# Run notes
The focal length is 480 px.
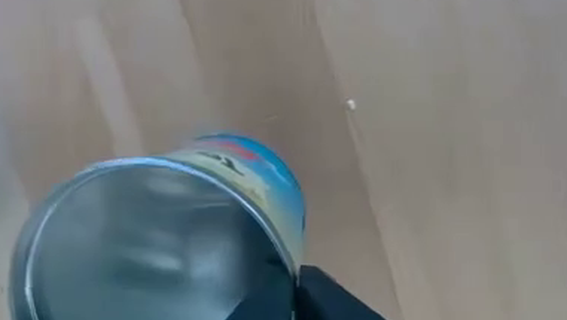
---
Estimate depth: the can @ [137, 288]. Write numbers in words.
Five inches

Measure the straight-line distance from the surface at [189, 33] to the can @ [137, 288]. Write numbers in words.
Four inches

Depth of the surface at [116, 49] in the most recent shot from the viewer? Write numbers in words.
Seven inches

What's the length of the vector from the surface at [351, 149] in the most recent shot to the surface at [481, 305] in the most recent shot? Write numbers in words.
Three inches

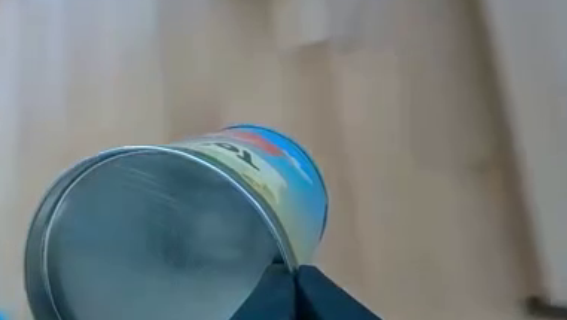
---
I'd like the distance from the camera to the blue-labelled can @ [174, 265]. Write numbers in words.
Five inches

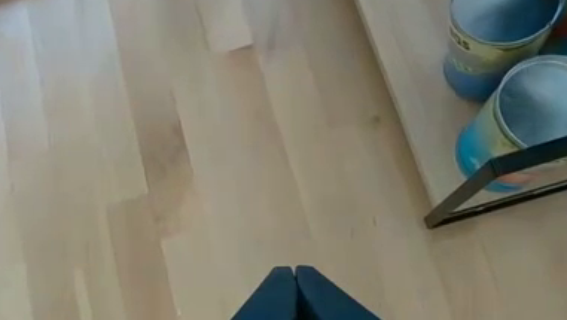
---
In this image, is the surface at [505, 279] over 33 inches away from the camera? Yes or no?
No

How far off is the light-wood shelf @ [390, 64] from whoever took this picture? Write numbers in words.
Seventeen inches

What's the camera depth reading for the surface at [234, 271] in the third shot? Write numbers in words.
Seventeen inches

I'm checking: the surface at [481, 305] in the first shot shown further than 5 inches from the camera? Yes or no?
Yes

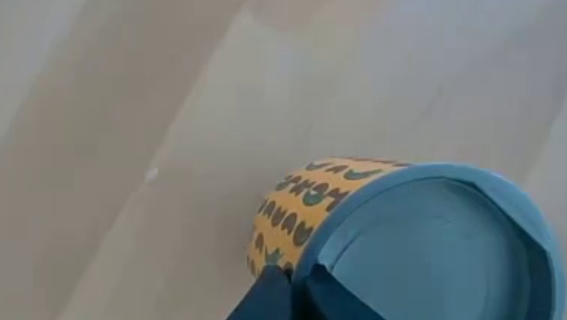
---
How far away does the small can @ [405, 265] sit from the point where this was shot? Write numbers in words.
Five inches

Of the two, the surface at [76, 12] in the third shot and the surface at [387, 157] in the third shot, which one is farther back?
The surface at [76, 12] in the third shot

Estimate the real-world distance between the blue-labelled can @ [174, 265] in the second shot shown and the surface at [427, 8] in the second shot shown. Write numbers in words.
Thirteen inches

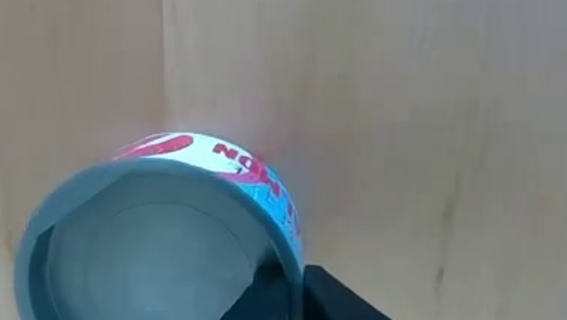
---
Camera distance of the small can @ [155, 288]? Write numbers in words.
Four inches

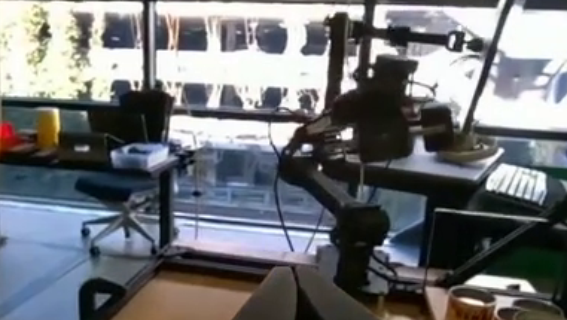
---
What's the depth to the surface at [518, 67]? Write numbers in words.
One hundred thirty-five inches

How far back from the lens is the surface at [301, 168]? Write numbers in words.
Thirty-nine inches

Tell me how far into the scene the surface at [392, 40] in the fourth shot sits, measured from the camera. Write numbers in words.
Eight inches

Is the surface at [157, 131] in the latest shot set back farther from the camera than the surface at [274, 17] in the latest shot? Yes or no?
No

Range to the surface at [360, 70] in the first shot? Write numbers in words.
Seven inches

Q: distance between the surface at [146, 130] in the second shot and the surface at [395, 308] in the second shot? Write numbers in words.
Nine inches

